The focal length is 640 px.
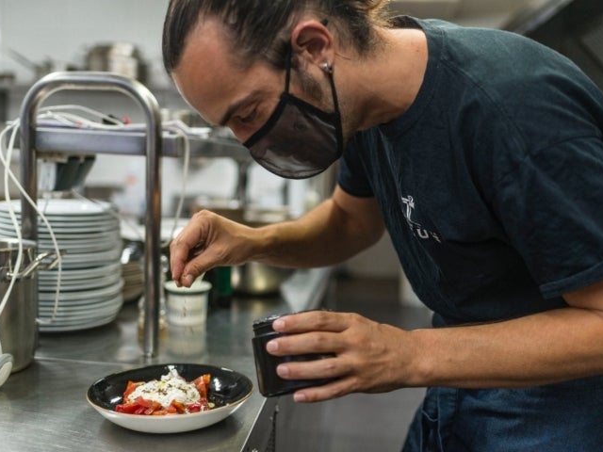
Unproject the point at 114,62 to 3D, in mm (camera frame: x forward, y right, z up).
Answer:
(4195, -1220, 1066)

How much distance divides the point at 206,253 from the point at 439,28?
0.60 metres

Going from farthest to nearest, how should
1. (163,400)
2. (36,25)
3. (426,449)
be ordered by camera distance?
(36,25) > (426,449) > (163,400)

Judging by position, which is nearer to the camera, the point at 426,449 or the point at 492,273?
the point at 492,273

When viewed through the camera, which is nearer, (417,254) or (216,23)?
(216,23)

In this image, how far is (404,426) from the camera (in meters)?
3.42

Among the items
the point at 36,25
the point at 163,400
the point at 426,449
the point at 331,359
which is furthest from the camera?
the point at 36,25

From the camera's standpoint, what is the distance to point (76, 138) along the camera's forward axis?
1403 millimetres

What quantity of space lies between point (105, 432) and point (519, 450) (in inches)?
27.8

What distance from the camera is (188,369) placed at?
1181 mm

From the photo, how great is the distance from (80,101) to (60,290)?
411 cm

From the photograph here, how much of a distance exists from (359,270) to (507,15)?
295 cm

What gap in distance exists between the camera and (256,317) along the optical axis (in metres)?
1.85

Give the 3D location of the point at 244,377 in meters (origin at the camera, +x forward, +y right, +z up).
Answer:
(1.13, -0.10, -0.27)

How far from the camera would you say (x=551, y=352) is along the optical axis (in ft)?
2.81

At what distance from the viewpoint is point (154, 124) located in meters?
1.38

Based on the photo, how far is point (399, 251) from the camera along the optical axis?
1.27m

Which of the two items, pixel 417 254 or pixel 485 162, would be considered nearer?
pixel 485 162

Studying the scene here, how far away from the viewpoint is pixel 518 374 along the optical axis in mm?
866

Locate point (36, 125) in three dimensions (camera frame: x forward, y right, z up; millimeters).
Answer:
(1433, -591, 223)

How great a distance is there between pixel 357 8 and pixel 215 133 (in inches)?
47.5

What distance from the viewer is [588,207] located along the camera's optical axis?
32.7 inches

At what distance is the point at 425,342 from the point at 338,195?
2.36 feet
